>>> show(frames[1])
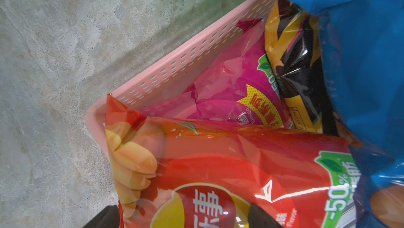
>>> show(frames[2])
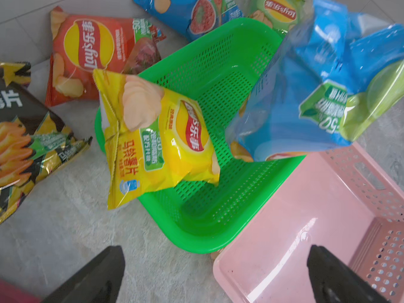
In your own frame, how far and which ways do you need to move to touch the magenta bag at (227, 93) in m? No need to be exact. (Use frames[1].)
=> Move 0.04 m right, 0.04 m up and 0.09 m forward.
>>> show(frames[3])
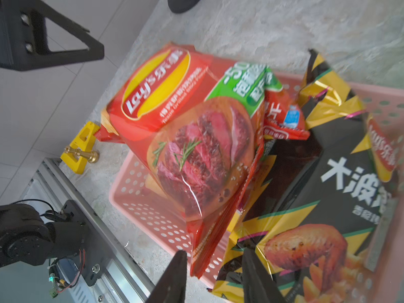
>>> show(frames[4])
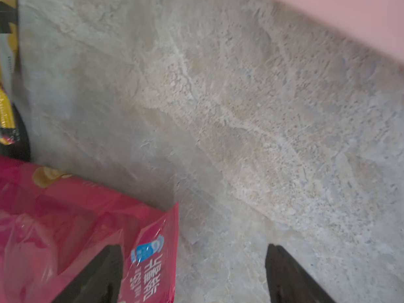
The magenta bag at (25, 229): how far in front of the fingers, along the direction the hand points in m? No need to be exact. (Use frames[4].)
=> Approx. 0.05 m.
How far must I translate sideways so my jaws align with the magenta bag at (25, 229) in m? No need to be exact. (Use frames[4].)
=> Just about 0.13 m left.
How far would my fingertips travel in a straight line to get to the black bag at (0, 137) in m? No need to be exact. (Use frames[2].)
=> 0.34 m.
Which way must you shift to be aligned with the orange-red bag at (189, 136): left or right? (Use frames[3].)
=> Going by the photo, left.
